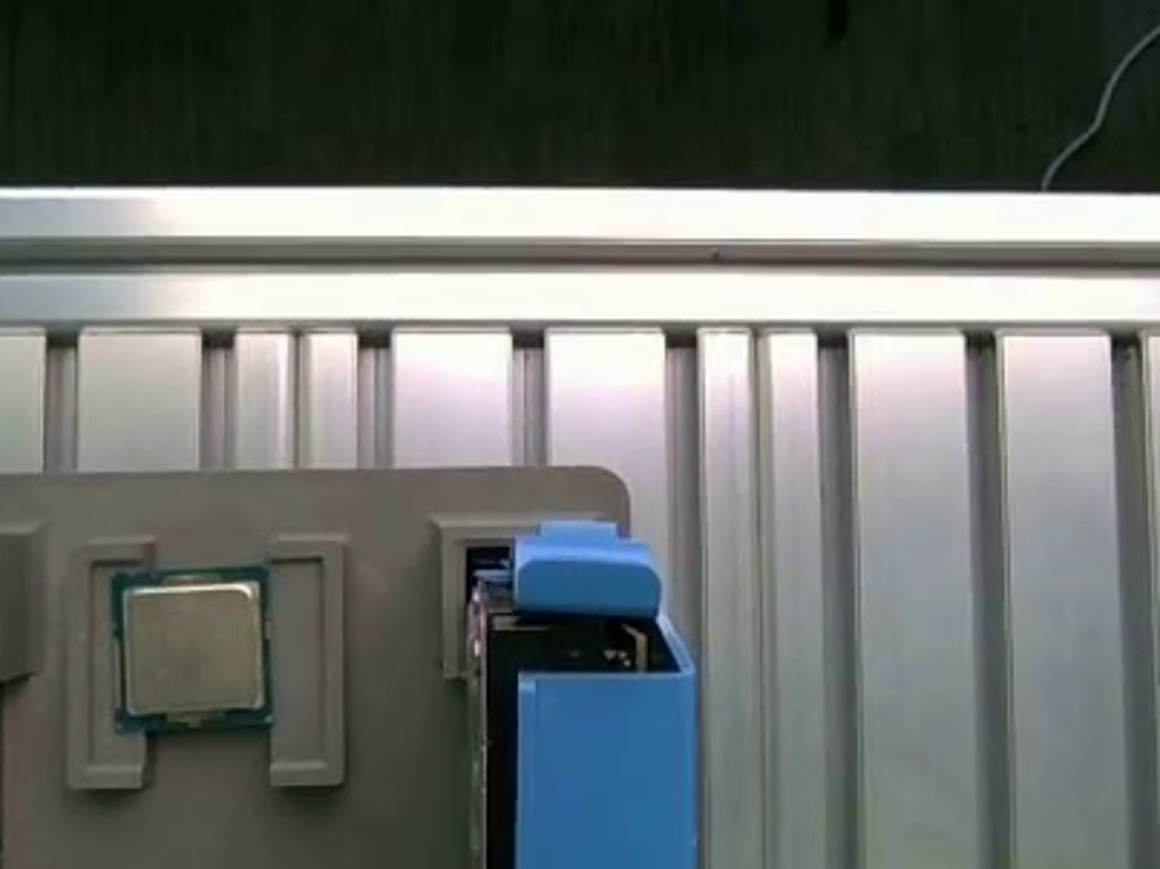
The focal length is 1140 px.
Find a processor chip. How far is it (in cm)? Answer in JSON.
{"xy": [185, 625], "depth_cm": 26.5}
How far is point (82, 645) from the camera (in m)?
0.268
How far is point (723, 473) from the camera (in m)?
0.294
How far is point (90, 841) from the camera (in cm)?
27.4
